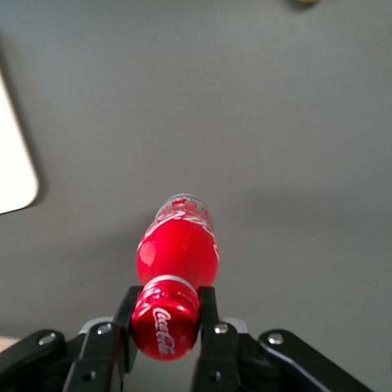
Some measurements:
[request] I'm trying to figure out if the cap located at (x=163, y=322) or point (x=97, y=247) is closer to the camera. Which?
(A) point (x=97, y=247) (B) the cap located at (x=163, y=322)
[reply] B
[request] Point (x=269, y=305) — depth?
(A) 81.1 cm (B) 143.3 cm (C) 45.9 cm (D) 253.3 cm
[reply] C
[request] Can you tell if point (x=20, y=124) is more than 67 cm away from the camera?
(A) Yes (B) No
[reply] B
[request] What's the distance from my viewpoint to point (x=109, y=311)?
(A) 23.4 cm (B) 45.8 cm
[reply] B
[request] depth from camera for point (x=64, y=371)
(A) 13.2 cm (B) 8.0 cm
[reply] B
